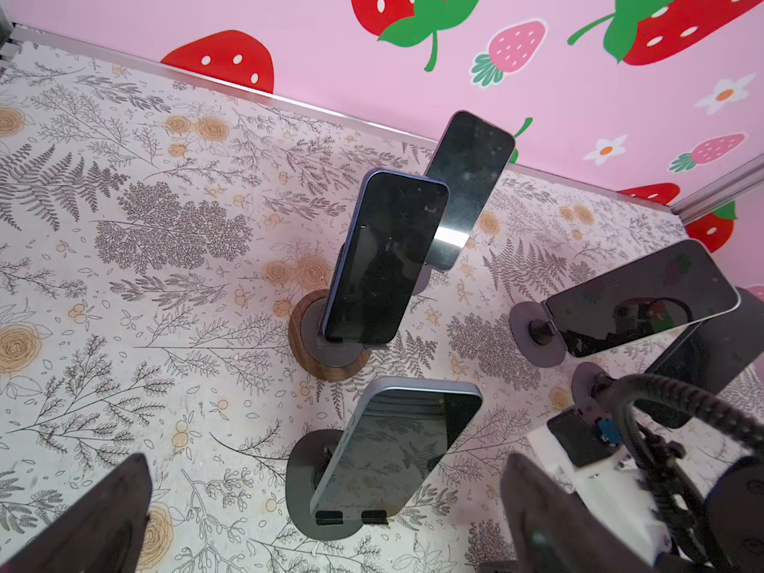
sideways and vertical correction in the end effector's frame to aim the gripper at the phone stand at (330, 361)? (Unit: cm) Right 0.6 centimetres, down 15.9 centimetres.
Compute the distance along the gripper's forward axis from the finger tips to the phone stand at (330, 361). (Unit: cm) Approximately 22.8 centimetres.
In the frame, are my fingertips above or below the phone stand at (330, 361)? Below.
